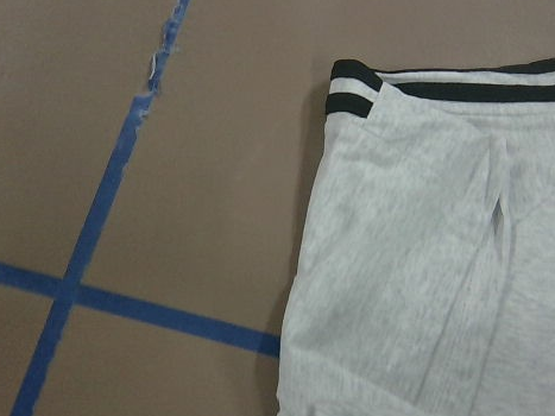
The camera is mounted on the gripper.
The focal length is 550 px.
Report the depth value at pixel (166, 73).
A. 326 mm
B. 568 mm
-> A. 326 mm
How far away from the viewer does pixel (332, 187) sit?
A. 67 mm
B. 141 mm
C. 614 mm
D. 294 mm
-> D. 294 mm
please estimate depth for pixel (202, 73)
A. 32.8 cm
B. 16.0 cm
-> A. 32.8 cm
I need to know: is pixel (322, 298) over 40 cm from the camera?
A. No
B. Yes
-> A. No
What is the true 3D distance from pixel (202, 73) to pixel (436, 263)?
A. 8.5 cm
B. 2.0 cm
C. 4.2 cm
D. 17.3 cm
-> D. 17.3 cm
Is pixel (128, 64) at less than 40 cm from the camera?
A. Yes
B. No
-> A. Yes
